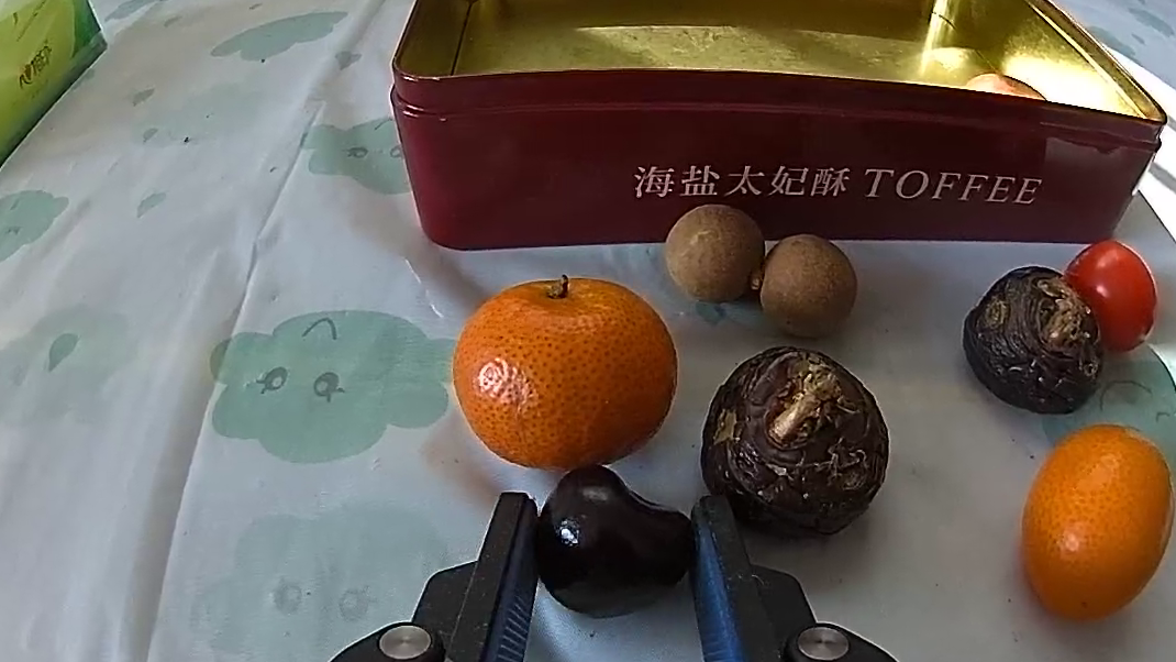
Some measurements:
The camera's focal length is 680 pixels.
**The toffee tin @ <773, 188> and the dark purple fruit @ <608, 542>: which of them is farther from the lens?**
The toffee tin, I'd say.

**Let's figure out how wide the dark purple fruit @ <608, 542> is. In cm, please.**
2.6 cm wide.

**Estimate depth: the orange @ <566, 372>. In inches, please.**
Somewhere near 4.6 in.

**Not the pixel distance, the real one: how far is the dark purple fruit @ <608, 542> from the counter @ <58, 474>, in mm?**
Close to 144 mm.

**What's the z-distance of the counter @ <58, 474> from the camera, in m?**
0.129 m from the camera.

